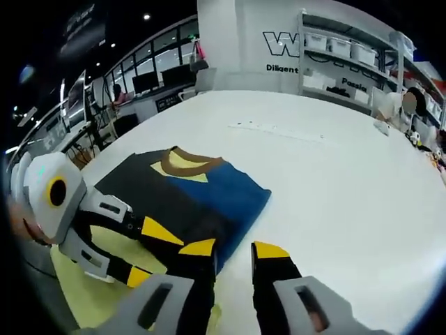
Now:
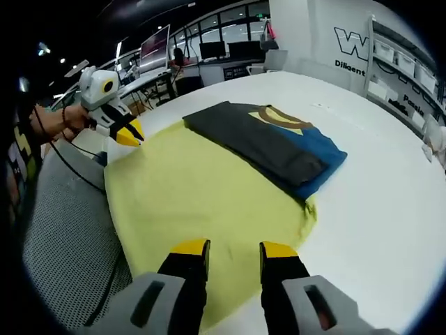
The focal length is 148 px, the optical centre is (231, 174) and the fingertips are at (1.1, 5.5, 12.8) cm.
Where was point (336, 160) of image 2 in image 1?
[253, 210]
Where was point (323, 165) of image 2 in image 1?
[230, 228]
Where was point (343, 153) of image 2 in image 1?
[265, 192]
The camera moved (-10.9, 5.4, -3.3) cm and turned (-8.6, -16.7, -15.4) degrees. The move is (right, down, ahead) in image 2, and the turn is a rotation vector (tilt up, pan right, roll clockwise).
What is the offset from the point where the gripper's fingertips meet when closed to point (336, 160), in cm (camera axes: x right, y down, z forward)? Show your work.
Same point in image 1: (253, 210)
Lens distortion: too large to triangulate
Depth ~ 20.1 cm
Right of the camera ~ 17.4 cm
Down from the camera ~ -2.3 cm
From the fingertips = (right, down, depth) - fingertips = (17.4, -2.3, 20.1) - (1.1, 5.5, 12.8) = (16.3, -7.8, 7.3) cm
Would closing now pinch that exact spot? no
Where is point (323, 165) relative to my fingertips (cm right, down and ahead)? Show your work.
Same point in image 1: (230, 228)
Lens distortion: too large to triangulate
Depth ~ 19.5 cm
Right of the camera ~ 14.0 cm
Down from the camera ~ -1.4 cm
From the fingertips = (right, down, depth) - fingertips = (14.0, -1.4, 19.5) - (1.1, 5.5, 12.8) = (12.9, -6.9, 6.7) cm
Would closing now pinch that exact spot? no
